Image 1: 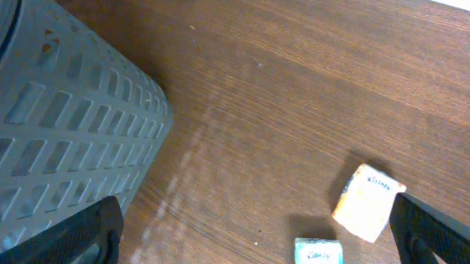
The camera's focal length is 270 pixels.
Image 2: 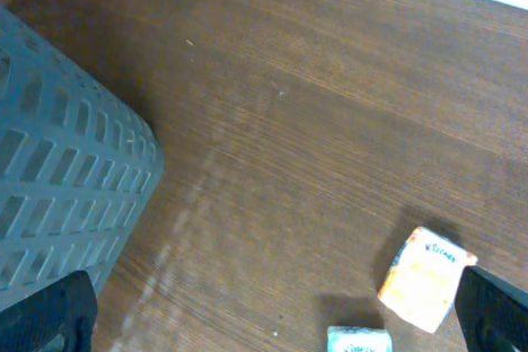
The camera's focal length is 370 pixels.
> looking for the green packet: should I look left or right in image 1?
right
